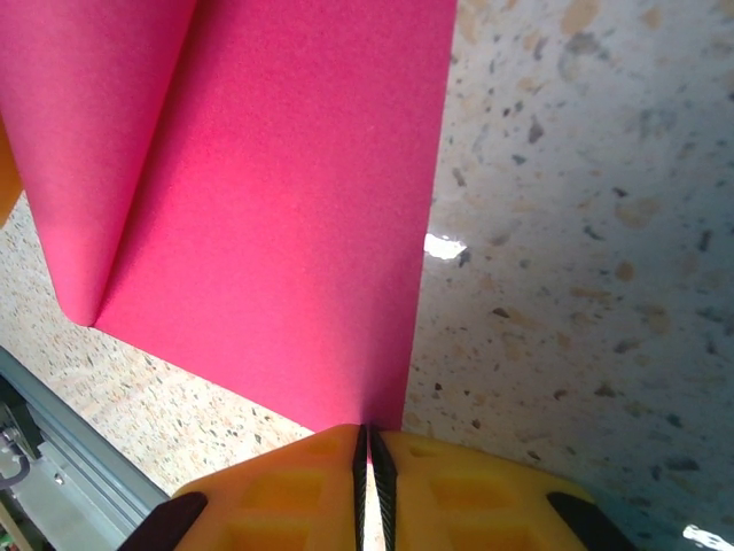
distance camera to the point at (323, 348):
3.5in
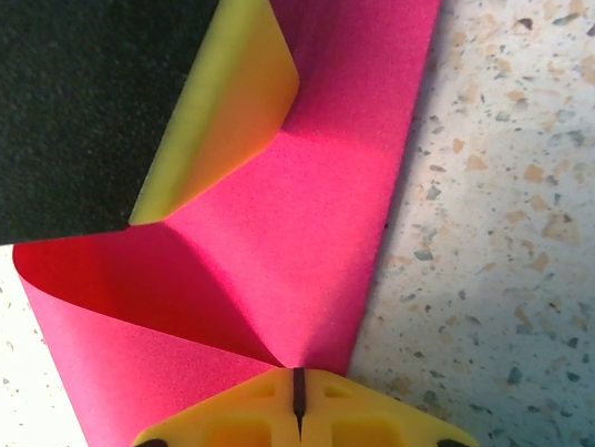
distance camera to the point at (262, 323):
3.8in
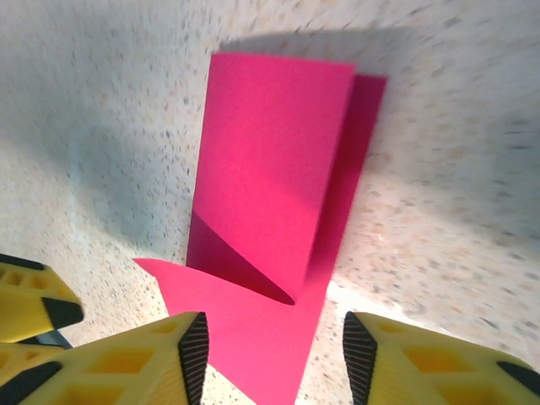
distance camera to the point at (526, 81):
4.1in
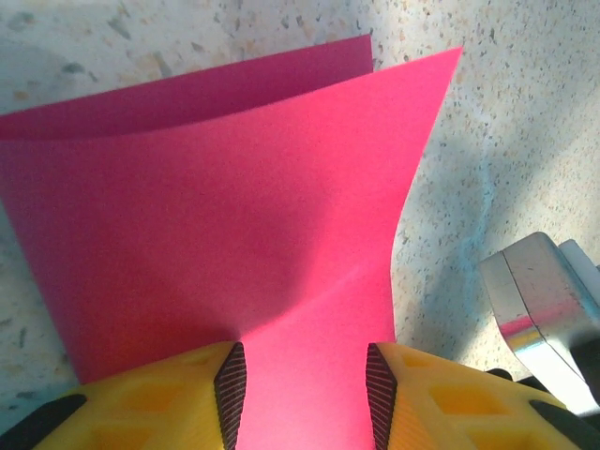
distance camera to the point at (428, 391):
2.6in
